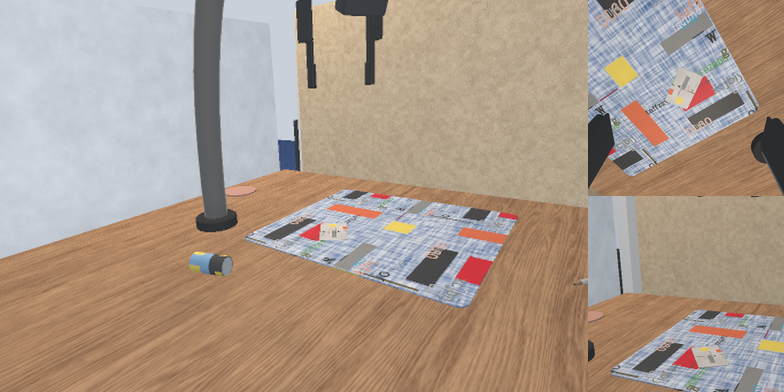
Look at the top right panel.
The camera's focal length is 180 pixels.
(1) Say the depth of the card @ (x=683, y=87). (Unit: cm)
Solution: 38.9 centimeters
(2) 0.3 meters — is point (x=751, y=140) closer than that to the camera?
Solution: no
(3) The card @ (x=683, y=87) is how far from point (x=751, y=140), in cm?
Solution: 22.1 centimeters
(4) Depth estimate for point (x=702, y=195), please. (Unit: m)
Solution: 0.535 meters
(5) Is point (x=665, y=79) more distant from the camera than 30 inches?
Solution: no
